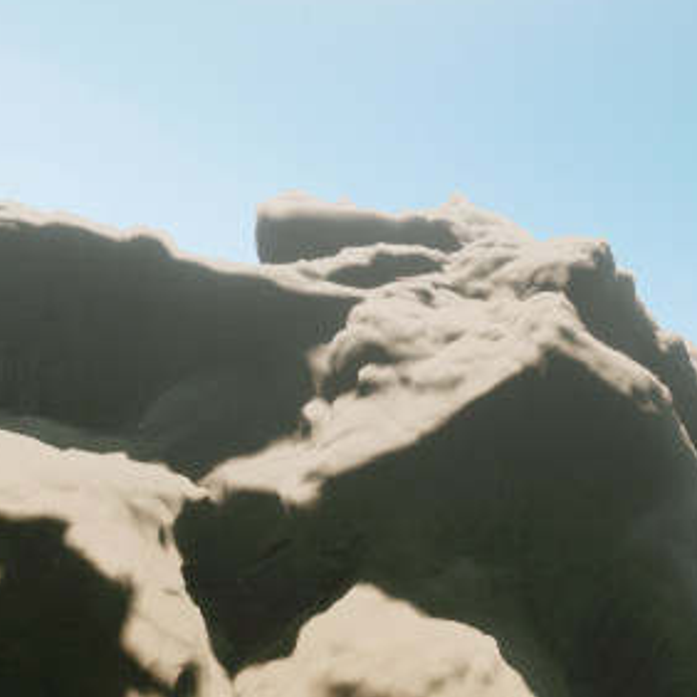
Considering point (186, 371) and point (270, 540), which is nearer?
point (270, 540)

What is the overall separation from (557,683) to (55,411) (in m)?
31.5

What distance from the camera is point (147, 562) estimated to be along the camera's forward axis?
98.5ft

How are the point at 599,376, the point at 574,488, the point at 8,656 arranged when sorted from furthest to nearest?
the point at 599,376, the point at 574,488, the point at 8,656

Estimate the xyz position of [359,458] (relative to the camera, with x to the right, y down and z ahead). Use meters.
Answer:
(0.86, 4.92, 36.63)

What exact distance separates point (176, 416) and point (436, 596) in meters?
17.1

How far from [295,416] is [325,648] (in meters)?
15.8

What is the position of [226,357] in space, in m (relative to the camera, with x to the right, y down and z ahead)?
(-6.59, 0.45, 49.24)

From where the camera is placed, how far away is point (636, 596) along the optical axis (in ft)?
125

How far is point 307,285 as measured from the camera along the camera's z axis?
5038cm

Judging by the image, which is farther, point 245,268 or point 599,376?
point 245,268

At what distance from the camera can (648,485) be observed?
39564 mm

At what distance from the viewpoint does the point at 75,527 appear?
27.0 meters

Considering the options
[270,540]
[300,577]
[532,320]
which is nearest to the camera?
[300,577]

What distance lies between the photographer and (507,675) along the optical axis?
28.5 metres

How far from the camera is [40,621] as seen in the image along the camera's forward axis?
86.4 ft

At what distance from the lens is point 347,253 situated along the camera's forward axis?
60.2 metres

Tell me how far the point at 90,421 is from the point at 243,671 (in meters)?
22.9

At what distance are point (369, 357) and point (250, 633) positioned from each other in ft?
52.0

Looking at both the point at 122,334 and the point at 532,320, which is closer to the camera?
the point at 532,320

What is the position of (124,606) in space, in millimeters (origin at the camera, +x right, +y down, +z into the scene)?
(-6361, 7784, 26798)

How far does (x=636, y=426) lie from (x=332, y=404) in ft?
53.4

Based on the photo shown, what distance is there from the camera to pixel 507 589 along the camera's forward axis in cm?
3582
